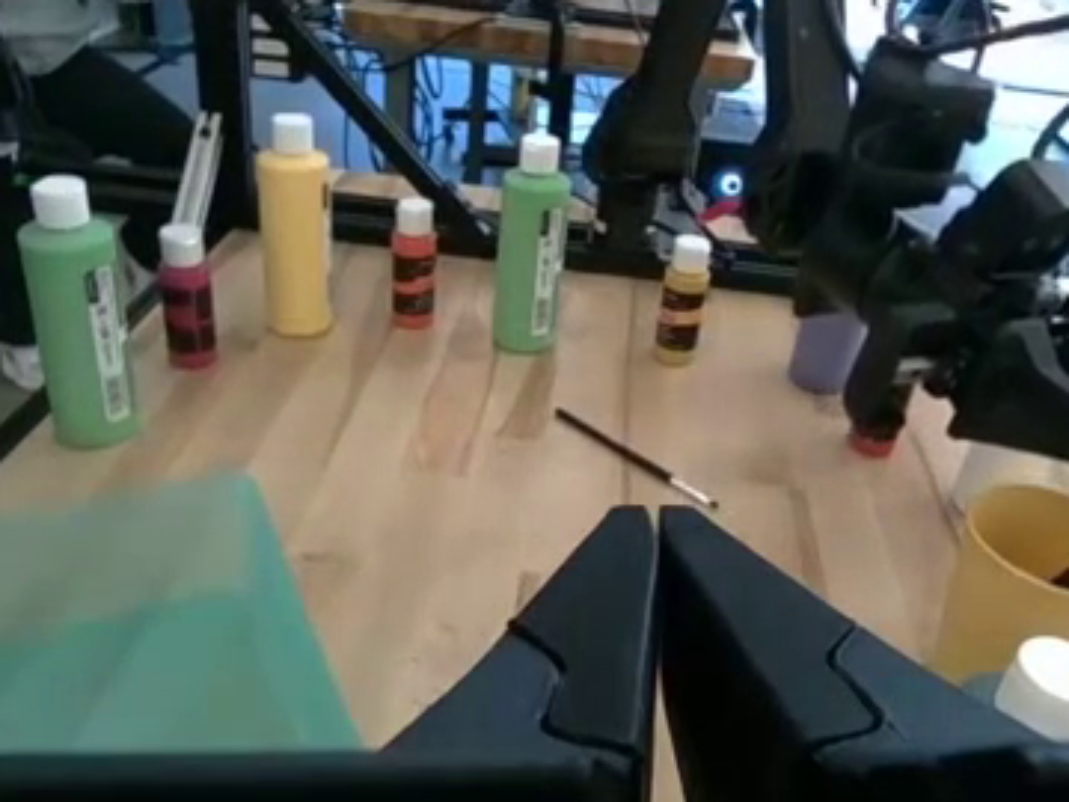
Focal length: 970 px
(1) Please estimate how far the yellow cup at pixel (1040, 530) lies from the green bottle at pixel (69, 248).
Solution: 53.5 centimeters.
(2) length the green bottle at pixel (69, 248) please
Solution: 16.3 centimeters.
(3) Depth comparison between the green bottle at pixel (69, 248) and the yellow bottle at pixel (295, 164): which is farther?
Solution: The yellow bottle.
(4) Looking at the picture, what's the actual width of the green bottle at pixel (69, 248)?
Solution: 5.0 centimeters.
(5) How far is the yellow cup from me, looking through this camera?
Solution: 47.6 centimeters.
